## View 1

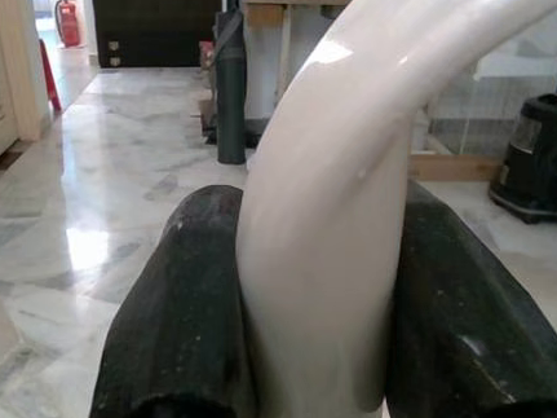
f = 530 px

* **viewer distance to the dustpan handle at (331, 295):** 6.2 cm
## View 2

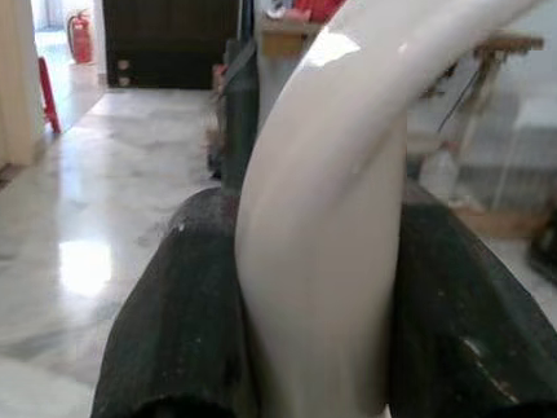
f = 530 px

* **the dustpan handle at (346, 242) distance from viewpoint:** 6.1 cm
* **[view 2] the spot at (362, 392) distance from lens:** 7.2 cm
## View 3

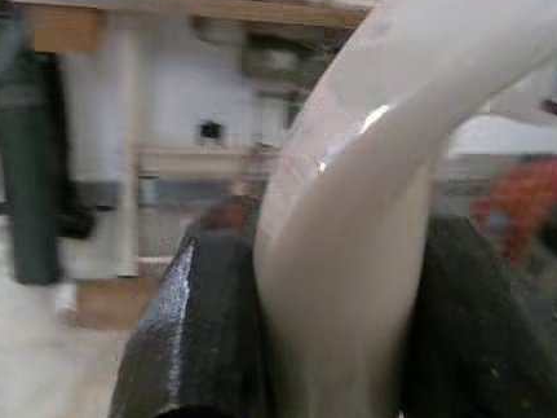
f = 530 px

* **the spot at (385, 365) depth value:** 7.1 cm
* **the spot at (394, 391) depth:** 7.5 cm
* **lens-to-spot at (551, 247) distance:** 105.7 cm
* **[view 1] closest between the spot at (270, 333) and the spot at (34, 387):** The spot at (270, 333)
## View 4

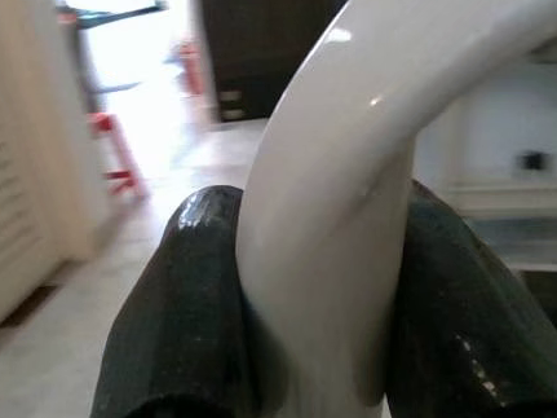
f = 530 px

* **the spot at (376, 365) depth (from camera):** 7.2 cm
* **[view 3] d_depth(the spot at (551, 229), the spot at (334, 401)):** 100.0 cm
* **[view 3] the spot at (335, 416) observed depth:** 7.4 cm
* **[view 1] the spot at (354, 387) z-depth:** 7.1 cm
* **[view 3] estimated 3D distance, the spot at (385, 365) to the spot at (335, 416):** 1.1 cm
